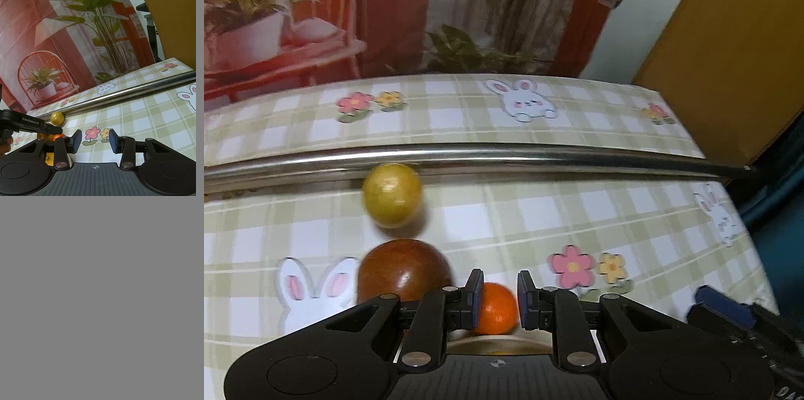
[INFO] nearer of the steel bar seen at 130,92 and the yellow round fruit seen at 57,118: the steel bar
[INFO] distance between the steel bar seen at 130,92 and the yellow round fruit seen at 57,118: 9.5 in
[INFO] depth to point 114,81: 17.7 in
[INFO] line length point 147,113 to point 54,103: 18.7 in
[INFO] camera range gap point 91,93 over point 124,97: 5.9 in
